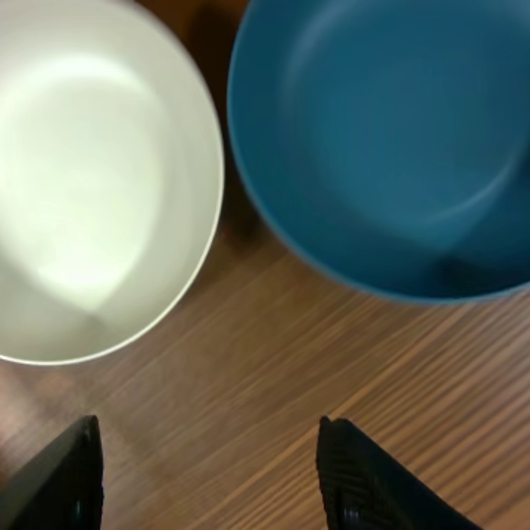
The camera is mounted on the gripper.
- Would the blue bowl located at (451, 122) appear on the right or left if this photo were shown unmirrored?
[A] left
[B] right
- B
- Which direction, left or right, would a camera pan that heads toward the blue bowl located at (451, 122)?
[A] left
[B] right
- B
